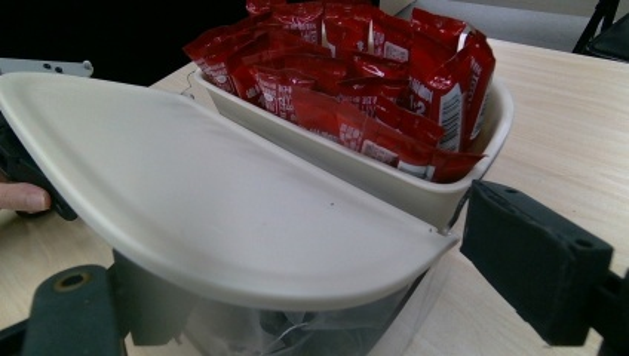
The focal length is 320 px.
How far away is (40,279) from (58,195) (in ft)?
0.281

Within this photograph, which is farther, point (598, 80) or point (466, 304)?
point (598, 80)

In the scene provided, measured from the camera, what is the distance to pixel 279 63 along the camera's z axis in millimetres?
143

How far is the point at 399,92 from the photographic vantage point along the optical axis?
0.404 feet

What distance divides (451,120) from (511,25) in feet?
6.131

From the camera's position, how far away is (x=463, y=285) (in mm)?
213

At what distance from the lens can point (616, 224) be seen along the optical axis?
0.224 meters

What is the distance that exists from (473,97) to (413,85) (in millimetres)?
26

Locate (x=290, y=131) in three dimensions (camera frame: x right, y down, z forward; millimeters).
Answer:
(-10, -20, 137)

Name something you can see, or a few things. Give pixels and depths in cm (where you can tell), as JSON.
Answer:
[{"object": "red packets", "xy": [371, 89], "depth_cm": 12.4}, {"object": "lid", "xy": [184, 200]}]

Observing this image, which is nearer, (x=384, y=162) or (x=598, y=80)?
(x=384, y=162)

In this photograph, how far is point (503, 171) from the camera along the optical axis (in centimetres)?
27.0

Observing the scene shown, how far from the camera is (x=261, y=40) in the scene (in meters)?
0.158

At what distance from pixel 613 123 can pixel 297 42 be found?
0.308 metres

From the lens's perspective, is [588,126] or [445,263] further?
[588,126]

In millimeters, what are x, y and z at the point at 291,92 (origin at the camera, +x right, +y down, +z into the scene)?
(-9, -35, 132)

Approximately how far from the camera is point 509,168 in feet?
0.889

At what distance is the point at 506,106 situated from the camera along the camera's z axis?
0.123m
